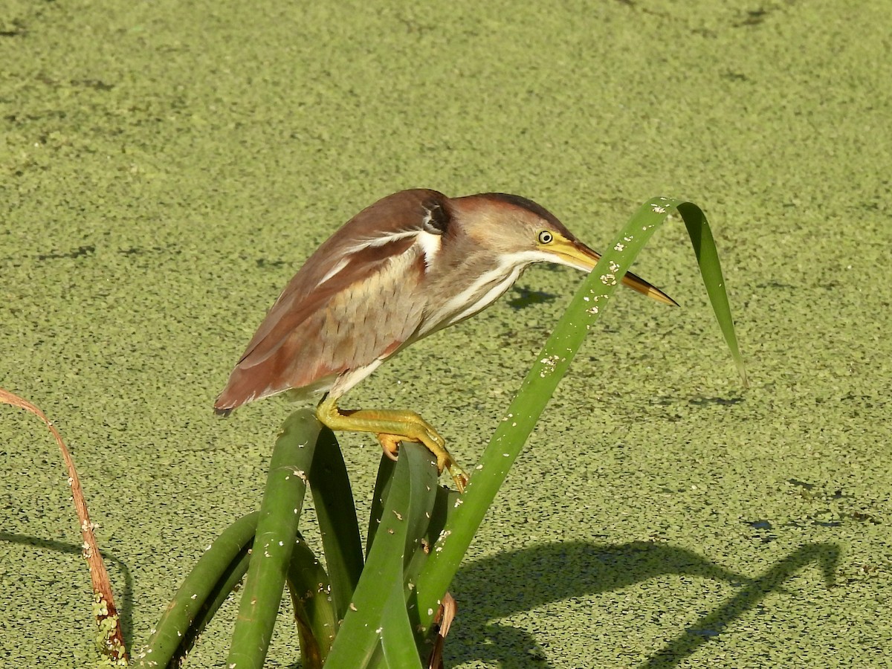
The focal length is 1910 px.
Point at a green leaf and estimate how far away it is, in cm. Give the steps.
Pixel: (553, 375)
Endpoints: (418, 600), (692, 204)
Size in the image = sqrt((692 - 418)^2 + (600 - 204)^2) = 482 px
True size ≈ 15.3 cm
Distance from the camera = focal length * true size / size in the image = 1910 * 15.3 / 482 = 60.6 cm
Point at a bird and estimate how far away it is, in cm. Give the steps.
Pixel: (396, 302)
Endpoints: (214, 409), (549, 213)
Size in the image = sqrt((549 - 214)^2 + (409 - 213)^2) = 388 px
True size ≈ 15.7 cm
Distance from the camera = focal length * true size / size in the image = 1910 * 15.7 / 388 = 77.3 cm
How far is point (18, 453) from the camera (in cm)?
89.4
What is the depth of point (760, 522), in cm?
86.4
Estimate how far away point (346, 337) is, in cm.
77.3
